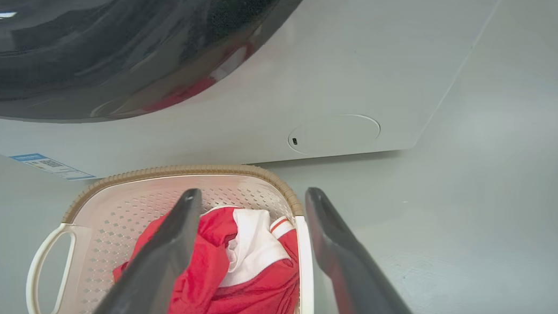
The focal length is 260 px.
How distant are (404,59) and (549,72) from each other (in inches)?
13.08

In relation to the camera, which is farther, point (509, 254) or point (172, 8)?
point (509, 254)

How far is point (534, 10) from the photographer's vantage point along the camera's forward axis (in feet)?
1.51

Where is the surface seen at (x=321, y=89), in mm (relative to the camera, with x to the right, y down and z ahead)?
(41, -66, 271)

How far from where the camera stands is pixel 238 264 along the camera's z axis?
0.914ft

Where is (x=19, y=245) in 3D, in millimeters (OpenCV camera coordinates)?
(-524, 176, 469)

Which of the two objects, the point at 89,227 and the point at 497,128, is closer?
the point at 89,227

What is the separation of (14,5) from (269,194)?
0.832ft

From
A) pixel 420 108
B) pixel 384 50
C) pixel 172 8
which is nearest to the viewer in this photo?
pixel 172 8

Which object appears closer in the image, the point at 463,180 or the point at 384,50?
the point at 384,50

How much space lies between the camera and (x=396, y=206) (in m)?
0.36

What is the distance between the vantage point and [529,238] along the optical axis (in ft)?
1.02

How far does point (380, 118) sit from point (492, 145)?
187 mm

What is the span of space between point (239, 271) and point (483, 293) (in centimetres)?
28.5

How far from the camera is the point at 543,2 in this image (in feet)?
1.52

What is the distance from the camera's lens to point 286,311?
0.26 m

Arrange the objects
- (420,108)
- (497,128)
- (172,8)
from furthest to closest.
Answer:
(497,128) > (420,108) > (172,8)

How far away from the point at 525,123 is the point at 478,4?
0.900 feet

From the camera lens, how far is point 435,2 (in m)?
0.20

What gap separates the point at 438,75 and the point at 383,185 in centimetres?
17.0

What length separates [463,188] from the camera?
0.36 meters

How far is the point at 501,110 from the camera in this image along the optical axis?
0.39 meters

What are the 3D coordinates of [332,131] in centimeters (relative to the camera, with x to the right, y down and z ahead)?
(6.6, -3.0, 33.8)
